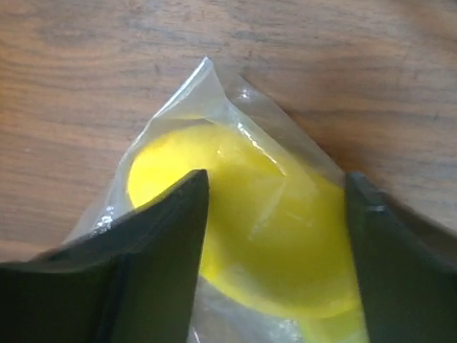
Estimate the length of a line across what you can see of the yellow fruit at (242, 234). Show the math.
Actual size ≈ 5.5 cm
Endpoints: (210, 281), (296, 159)
Size in pixels = √((296 - 210)² + (281 - 159)²) = 149 px
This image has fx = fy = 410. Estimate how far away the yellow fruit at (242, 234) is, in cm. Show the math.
Depth = focal length · actual size / size in pixels = 410 · 5.5 / 149 = 15.1 cm
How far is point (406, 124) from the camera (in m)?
0.20
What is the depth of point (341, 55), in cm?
19.6
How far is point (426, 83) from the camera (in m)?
0.19
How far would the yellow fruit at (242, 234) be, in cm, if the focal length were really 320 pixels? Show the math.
Depth = focal length · actual size / size in pixels = 320 · 5.5 / 149 = 11.8 cm
